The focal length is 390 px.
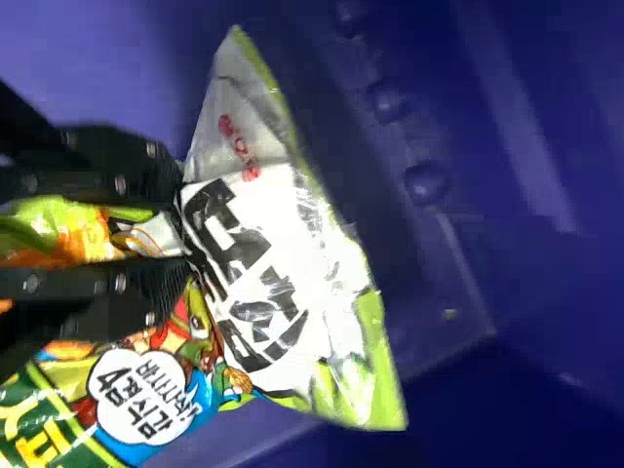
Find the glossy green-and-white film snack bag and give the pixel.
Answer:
(283, 262)

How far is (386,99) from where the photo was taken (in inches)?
7.94

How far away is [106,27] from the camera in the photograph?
187 mm

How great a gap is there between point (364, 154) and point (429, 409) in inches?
5.55

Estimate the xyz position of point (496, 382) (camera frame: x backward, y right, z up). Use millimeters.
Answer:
(-200, 95, -80)

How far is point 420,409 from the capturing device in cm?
20.6

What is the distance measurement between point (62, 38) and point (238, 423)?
0.22 metres

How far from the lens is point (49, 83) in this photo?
189 mm

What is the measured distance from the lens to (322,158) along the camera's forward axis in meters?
0.20

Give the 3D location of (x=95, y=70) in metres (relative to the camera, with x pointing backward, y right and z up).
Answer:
(-0.190, -0.110, 0.081)

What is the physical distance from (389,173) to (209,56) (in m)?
0.11

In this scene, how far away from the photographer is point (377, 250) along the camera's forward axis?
8.48 inches

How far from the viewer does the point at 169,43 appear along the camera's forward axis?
19.1cm

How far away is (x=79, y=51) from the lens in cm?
18.8

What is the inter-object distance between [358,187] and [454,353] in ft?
0.38
